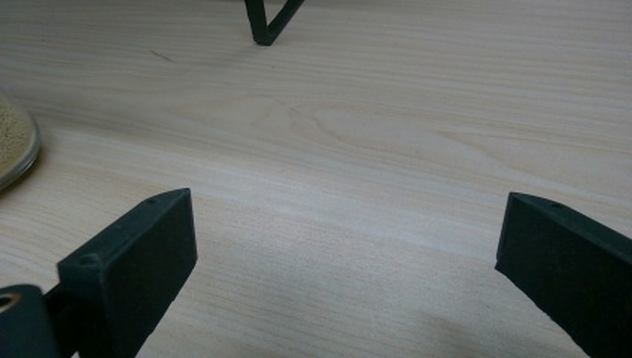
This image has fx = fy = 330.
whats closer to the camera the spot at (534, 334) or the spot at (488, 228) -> The spot at (534, 334) is closer to the camera.
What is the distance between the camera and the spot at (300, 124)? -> I'd estimate 22.4 centimeters.
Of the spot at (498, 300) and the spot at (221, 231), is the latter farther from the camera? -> Yes
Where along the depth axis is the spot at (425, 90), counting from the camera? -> Its depth is about 24.3 centimeters.
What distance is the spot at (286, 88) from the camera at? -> It's about 25.5 centimeters away.
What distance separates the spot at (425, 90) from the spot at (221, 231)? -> It's about 17.8 centimeters.
